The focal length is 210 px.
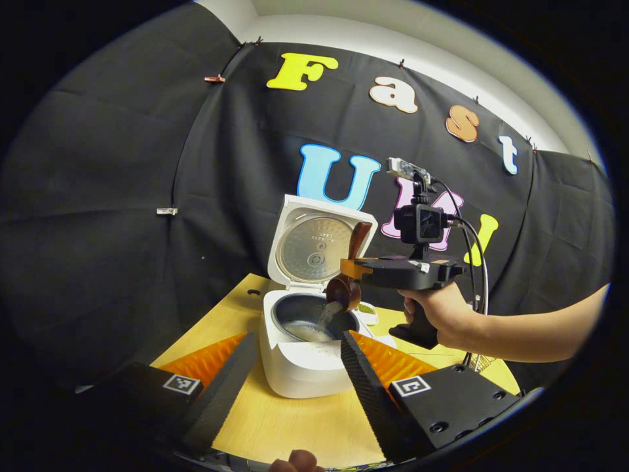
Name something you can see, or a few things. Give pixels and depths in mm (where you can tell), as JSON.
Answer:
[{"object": "dark inner pot", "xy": [306, 321], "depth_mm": 524}, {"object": "rice cooker", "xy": [303, 357], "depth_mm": 263}, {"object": "wooden spoon", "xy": [347, 282]}, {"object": "wooden bench", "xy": [283, 426]}]

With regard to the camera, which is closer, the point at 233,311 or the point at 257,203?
the point at 233,311

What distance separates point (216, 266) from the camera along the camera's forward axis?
34.19 inches

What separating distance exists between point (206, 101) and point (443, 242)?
1295 millimetres

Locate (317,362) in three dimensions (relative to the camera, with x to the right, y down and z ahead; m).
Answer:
(0.009, 0.213, 0.259)

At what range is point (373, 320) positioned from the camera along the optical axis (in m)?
0.70

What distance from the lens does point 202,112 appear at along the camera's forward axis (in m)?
0.68

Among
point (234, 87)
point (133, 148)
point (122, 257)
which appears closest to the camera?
point (133, 148)

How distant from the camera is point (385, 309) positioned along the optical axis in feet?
2.75

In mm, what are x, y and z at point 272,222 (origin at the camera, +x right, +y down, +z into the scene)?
(-171, -63, 837)

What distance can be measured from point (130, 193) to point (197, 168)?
1.063 feet

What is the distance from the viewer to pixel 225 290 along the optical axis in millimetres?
909

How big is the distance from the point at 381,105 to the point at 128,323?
155.6 centimetres

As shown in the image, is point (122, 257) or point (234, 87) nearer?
point (122, 257)

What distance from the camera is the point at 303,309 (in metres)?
0.52

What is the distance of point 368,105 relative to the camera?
2.389 feet

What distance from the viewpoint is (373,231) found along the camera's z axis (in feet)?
1.63

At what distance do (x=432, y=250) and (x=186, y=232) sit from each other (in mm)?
1098
